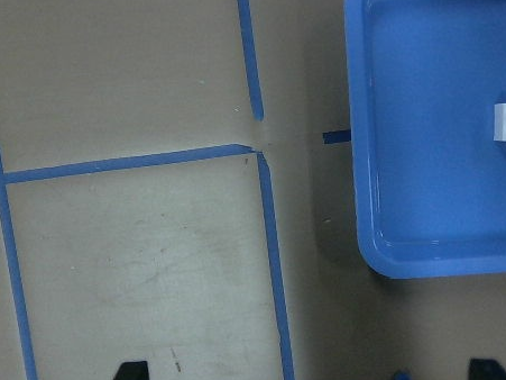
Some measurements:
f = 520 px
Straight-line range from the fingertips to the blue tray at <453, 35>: 37.5 cm.
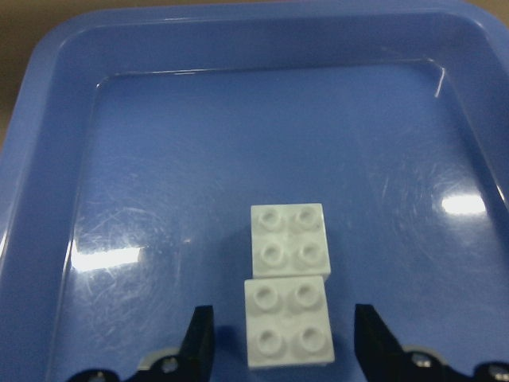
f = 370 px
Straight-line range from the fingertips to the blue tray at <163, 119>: 13.2 cm.
